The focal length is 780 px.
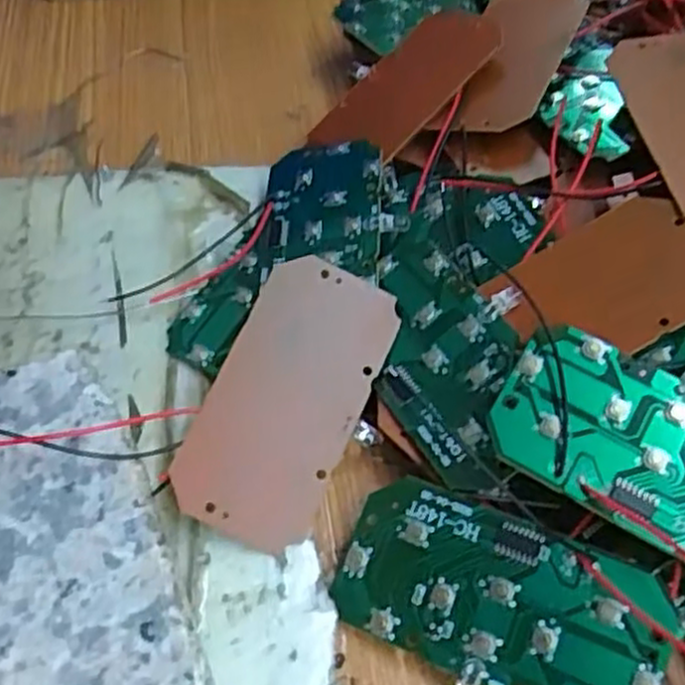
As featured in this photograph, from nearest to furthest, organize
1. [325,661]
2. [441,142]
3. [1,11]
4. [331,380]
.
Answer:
[325,661], [331,380], [441,142], [1,11]

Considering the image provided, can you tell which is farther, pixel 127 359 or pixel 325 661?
pixel 127 359

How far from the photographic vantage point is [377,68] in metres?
0.273

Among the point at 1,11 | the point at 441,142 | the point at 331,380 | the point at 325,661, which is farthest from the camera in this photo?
the point at 1,11

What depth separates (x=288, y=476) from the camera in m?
0.201

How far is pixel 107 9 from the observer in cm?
32.4

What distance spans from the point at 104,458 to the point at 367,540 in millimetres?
67

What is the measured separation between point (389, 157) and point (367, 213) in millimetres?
26

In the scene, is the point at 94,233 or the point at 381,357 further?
the point at 94,233

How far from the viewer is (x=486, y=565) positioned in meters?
0.185

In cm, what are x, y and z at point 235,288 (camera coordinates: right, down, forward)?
(-3.2, -1.6, 23.6)

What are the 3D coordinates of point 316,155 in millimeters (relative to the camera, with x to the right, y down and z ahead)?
(-9, -63, 259)

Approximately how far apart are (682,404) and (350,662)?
98 millimetres

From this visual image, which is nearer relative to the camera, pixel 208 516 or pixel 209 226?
pixel 208 516

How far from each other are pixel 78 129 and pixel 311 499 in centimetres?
16.5

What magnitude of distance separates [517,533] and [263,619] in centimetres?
6.4

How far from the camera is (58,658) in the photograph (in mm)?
168

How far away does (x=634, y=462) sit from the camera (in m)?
0.179

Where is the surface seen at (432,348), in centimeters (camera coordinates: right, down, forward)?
(2.4, 0.2, 20.8)

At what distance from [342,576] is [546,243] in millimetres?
103

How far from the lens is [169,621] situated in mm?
173

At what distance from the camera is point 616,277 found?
0.651ft

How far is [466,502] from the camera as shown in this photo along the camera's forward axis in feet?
0.627
